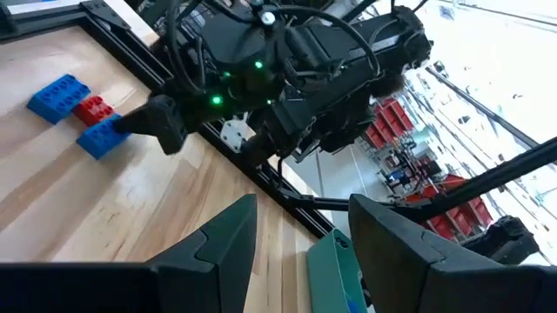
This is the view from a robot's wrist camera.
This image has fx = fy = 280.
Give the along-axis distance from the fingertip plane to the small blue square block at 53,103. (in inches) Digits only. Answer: 8.3
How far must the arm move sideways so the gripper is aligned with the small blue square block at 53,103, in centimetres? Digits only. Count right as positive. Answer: -26.0
